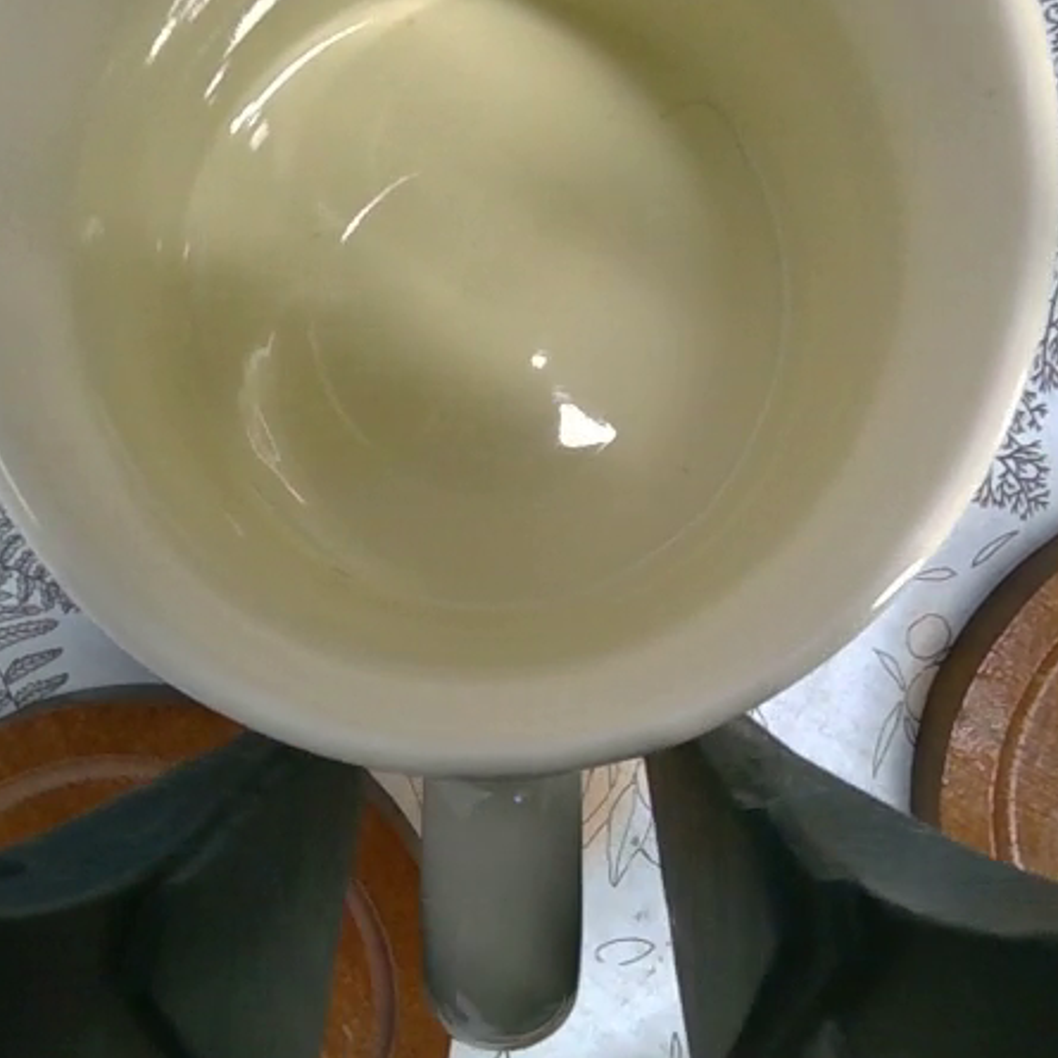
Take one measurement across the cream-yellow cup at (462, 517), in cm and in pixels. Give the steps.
Actual size ≈ 7.6 cm
Edges: (13, 517), (959, 517)
Size in pixels = 959 - 13 = 946 px
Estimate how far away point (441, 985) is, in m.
0.10
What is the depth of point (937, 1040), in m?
0.05
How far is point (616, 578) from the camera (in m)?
0.10
